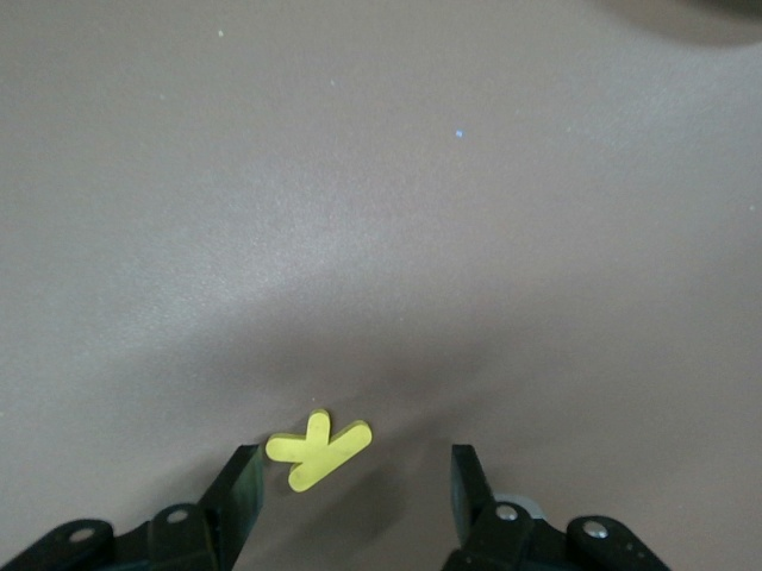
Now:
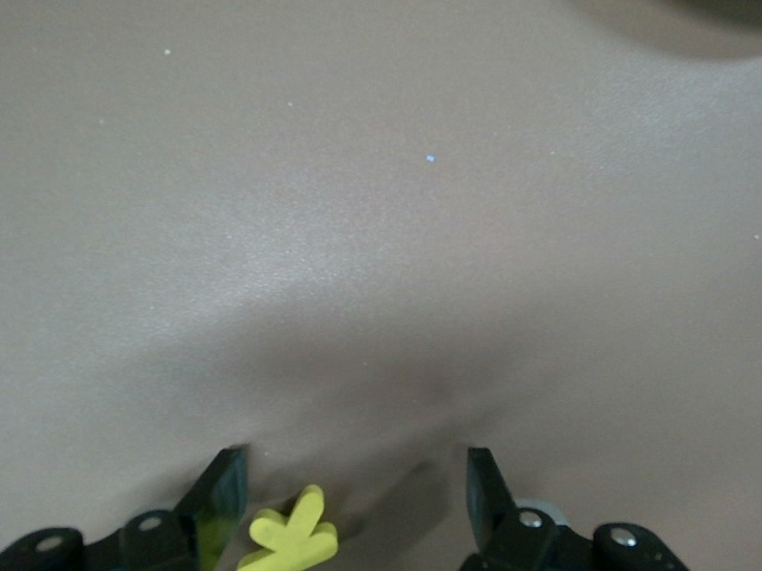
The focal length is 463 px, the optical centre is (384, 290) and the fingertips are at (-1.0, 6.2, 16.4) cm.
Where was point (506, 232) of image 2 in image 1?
[527, 203]
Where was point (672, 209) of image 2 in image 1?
[675, 184]
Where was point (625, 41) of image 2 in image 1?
[635, 27]
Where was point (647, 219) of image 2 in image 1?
[653, 192]
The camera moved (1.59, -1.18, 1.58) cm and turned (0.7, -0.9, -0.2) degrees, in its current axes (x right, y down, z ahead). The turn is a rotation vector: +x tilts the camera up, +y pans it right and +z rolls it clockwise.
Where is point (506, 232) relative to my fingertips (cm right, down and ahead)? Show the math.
In image 1: (527, 203)
Lens distortion: small
Without the rotation = (527, 203) rotated by (-0.7, 0.9, 0.2) degrees = (535, 209)
Parallax in x = 535 − 506 = 29 px
Pixels from centre = 535 − 384 = 151 px
Depth = (focal length × move right − pixels from centre × move ahead) / parallax = (463 × 1.59 − 151 × 1.58) / 29 = (736.17 − 238.58) / 29 = 497.59 / 29 = 17.2 cm
Right of the camera = (x − centre x) × depth / focal length = (506 − 384) × 17.2 / 463 = 4.5 cm
Down from the camera = (y − centre y) × depth / focal length = (232 − 290) × 17.2 / 463 = -2.2 cm
From the fingertips = (right, down, depth) − fingertips = (4.5, -2.2, 17.2) − (-1.0, 6.2, 16.4) = (5.5, -8.4, 0.8) cm
If I closed now, would that point be between the fingertips? no
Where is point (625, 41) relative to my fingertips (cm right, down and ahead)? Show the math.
In image 1: (635, 27)
Lens distortion: small
Without the rotation = (635, 27) rotated by (-0.7, 0.9, 0.2) degrees = (644, 33)
Parallax in x = 644 − 625 = 19 px
Pixels from centre = 644 − 384 = 260 px
Depth = (focal length × move right − pixels from centre × move ahead) / parallax = (463 × 1.59 − 260 × 1.58) / 19 = (736.17 − 410.8) / 19 = 325.37 / 19 = 17.1 cm
Right of the camera ≈ 9.0 cm
Down from the camera ≈ -9.4 cm
From the fingertips = (right, down, depth) − fingertips = (9.0, -9.4, 17.1) − (-1.0, 6.2, 16.4) = (10.0, -15.6, 0.7) cm
If I closed now, would that point be between the fingertips? no
